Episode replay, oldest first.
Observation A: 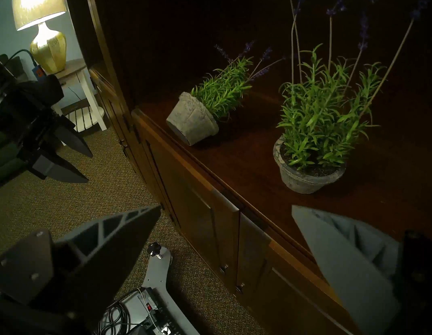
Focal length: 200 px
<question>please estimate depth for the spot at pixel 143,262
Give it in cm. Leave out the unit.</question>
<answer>97.0</answer>
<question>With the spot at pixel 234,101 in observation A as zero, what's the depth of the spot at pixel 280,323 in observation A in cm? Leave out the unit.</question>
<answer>11.3</answer>
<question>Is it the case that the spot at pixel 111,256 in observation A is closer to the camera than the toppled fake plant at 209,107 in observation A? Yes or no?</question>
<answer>Yes.</answer>
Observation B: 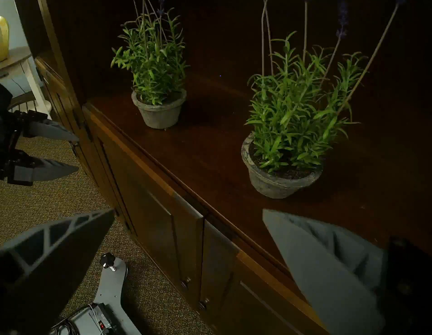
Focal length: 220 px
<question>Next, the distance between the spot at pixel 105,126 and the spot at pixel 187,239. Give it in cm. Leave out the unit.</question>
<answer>27.7</answer>
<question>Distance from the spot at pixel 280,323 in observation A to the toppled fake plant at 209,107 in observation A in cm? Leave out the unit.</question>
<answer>54.7</answer>
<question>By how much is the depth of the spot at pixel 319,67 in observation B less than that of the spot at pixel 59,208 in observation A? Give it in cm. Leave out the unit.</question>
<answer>104.0</answer>
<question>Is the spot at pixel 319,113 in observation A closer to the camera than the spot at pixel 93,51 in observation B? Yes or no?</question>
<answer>Yes.</answer>
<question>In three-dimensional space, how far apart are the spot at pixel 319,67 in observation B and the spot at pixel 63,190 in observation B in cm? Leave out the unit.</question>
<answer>143.8</answer>
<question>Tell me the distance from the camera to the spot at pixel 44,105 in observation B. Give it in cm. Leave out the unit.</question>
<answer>156.0</answer>
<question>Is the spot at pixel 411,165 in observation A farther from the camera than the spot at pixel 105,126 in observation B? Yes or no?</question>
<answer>No.</answer>
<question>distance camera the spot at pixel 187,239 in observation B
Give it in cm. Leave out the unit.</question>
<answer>37.4</answer>
